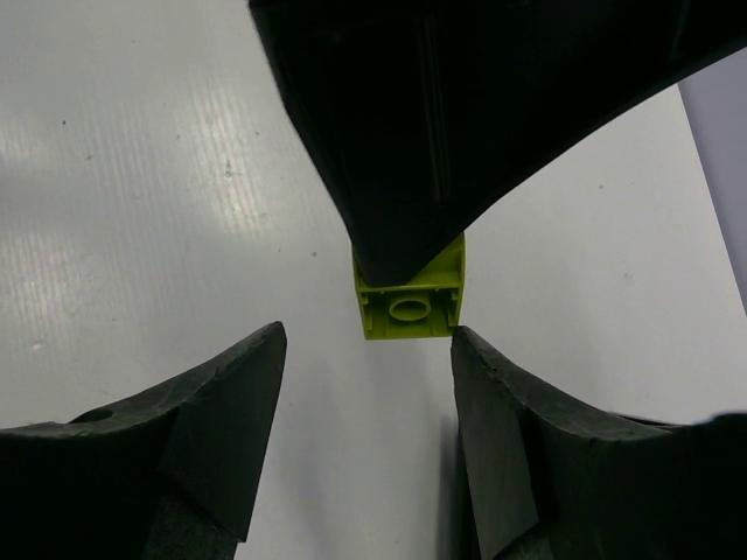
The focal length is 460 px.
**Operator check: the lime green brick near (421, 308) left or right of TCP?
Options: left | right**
right

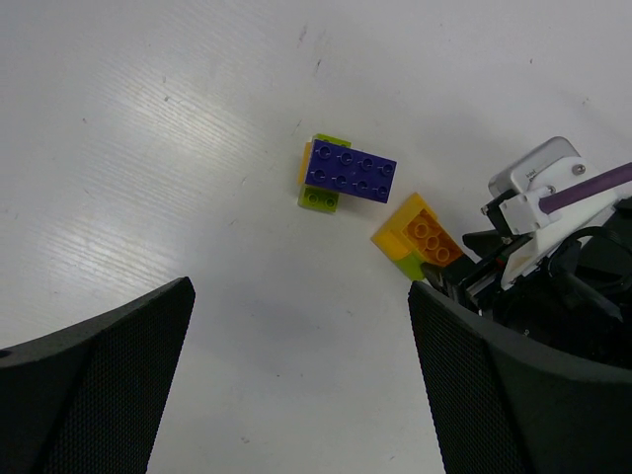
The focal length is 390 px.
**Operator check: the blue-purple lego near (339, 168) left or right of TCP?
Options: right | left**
right

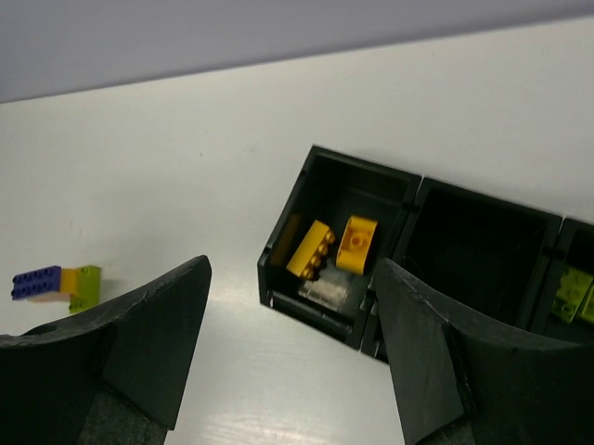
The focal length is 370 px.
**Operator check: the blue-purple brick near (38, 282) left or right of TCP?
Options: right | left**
left

